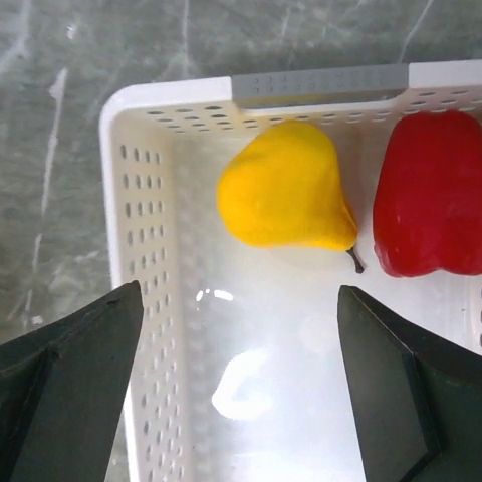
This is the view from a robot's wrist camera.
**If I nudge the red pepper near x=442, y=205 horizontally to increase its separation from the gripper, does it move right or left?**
right

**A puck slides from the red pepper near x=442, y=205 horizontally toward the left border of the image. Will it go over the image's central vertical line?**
yes

